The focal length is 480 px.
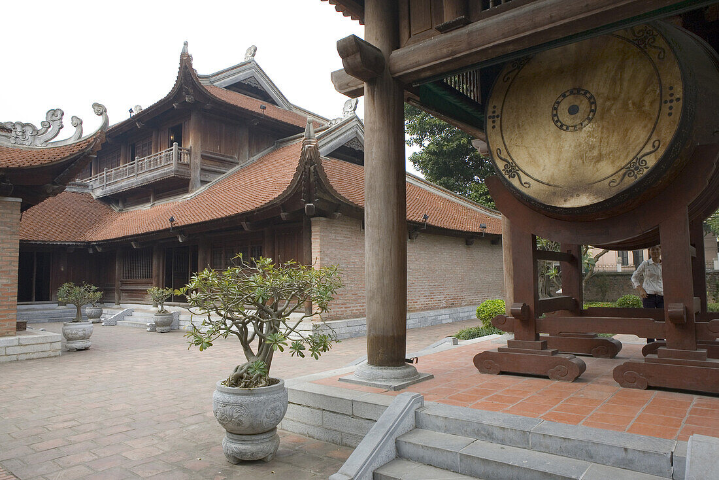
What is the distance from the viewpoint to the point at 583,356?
18.8 feet

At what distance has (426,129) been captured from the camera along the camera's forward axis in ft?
81.8

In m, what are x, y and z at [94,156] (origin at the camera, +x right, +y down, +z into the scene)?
(-5.59, -1.76, 10.14)

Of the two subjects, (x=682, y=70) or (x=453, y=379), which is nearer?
(x=682, y=70)

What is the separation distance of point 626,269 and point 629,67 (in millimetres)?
32528

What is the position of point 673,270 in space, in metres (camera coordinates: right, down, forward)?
(2.54, 0.25, 3.88)

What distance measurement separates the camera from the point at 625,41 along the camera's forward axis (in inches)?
161

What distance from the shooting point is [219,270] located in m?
14.2

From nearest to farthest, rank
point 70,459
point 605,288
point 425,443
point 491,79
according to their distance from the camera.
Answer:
point 425,443, point 70,459, point 491,79, point 605,288

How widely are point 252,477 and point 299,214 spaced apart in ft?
27.8

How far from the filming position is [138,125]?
755 inches

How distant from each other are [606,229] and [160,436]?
4.49m

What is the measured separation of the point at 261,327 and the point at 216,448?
1.13 m

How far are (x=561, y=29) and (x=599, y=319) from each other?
8.37 feet

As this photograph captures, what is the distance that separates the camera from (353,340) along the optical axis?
11375 mm

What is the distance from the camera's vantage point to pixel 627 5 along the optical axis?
3.31 metres

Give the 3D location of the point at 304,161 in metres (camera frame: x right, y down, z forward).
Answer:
(-1.13, -1.63, 9.97)

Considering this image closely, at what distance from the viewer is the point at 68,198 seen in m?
20.8

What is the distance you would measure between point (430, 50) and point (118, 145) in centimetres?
2127

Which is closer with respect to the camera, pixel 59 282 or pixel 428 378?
pixel 428 378

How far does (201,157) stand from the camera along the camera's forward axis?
680 inches

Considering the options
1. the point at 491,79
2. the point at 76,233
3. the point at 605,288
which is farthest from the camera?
the point at 605,288

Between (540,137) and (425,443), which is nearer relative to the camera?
(425,443)
